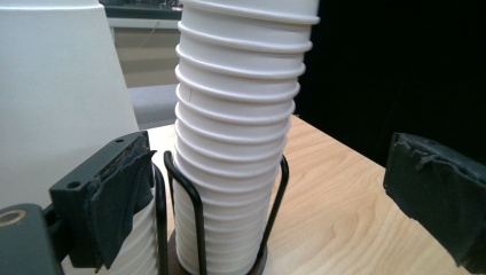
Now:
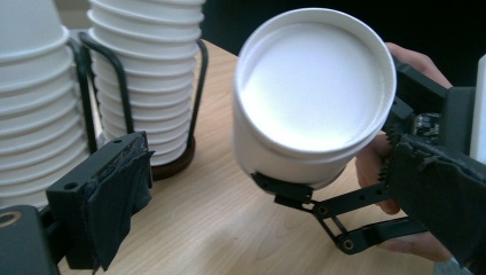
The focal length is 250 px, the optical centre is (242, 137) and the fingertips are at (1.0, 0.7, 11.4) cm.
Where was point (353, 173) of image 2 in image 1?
out of view
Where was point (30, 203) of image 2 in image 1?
out of view
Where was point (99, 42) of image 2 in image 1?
[179, 171]
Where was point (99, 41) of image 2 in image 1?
[180, 170]
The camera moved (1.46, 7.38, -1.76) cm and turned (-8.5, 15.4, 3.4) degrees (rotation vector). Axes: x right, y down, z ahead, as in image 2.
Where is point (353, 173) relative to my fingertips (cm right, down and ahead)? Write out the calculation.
In image 1: out of view, so can't triangulate
Estimated depth ≈ 33.2 cm
Right of the camera = (x − centre x) × depth / focal length = (353 − 242) × 33.2 / 250 = 14.7 cm
Down from the camera = (y − centre y) × depth / focal length = (173 − 137) × 33.2 / 250 = 4.8 cm
Offset = (right, down, depth) − fingertips = (14.7, 4.8, 33.2) − (1.0, 0.7, 11.4) = (13.7, 4.1, 21.8) cm
If I closed now, would that point be between the fingertips? no
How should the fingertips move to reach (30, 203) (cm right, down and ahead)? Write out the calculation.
In image 1: out of view, so can't triangulate
Estimated depth ≈ 17.5 cm
Right of the camera ≈ -15.1 cm
Down from the camera ≈ 4.7 cm
Offset = (right, down, depth) − fingertips = (-15.1, 4.7, 17.5) − (1.0, 0.7, 11.4) = (-16.1, 4.0, 6.1) cm
If I closed now, would that point be between the fingertips? no
